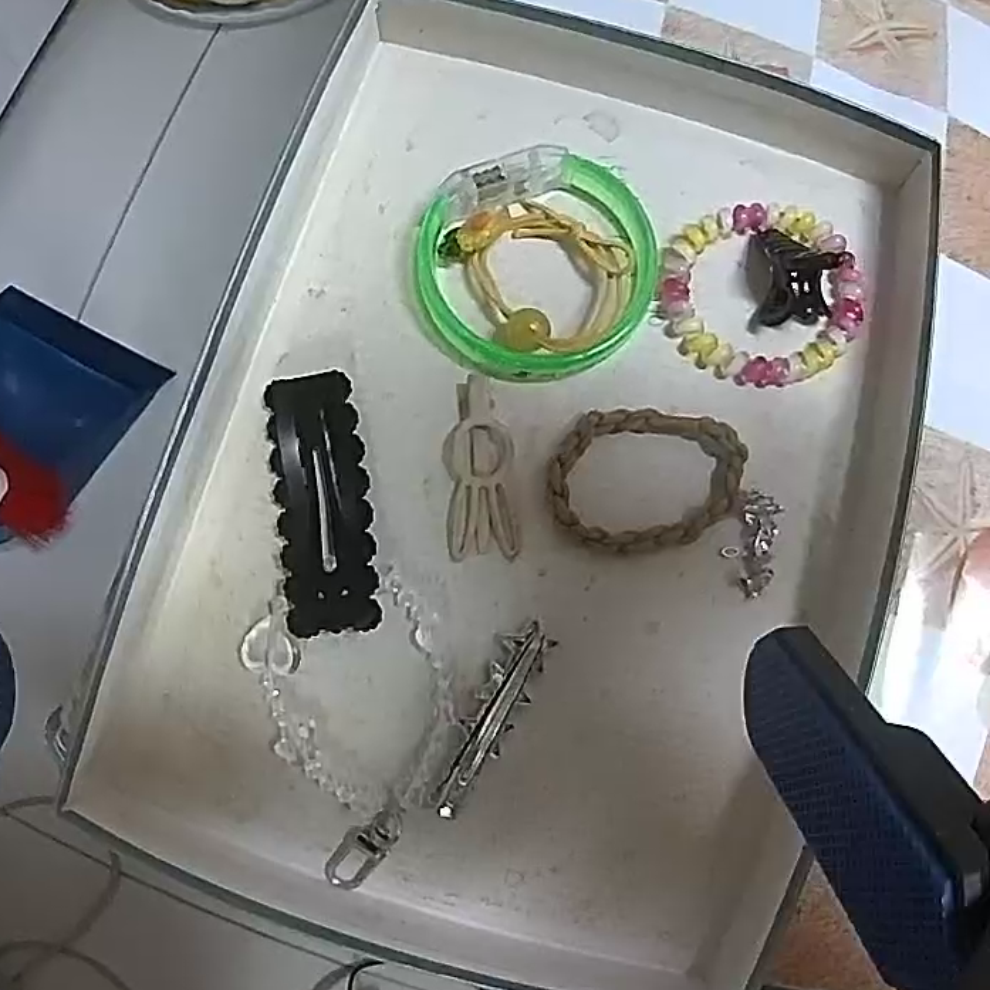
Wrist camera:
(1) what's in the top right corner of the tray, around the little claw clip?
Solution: It's a beaded bracelet in pink, yellow and white.
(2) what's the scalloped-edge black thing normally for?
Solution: Holding hair in place
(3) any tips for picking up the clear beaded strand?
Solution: Lift gently, don't snag or stretch it
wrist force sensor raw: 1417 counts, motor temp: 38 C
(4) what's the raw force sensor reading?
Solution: 1417 counts
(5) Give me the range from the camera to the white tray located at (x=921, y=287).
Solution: The range from the camera to the white tray located at (x=921, y=287) is 24.2 cm.
